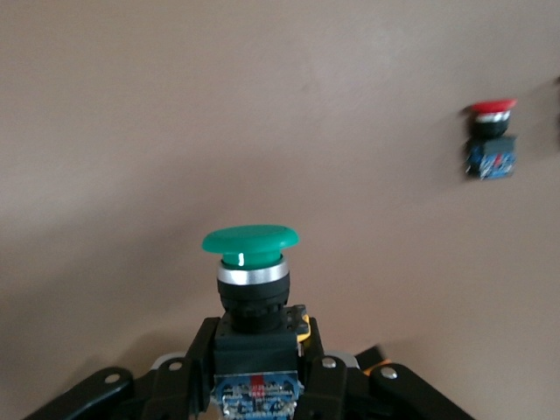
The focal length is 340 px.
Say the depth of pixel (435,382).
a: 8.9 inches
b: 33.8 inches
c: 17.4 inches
c: 17.4 inches
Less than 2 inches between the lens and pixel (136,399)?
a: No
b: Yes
a: No
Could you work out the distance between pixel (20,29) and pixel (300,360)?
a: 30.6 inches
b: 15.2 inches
b: 15.2 inches
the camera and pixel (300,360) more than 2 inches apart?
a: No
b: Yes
b: Yes
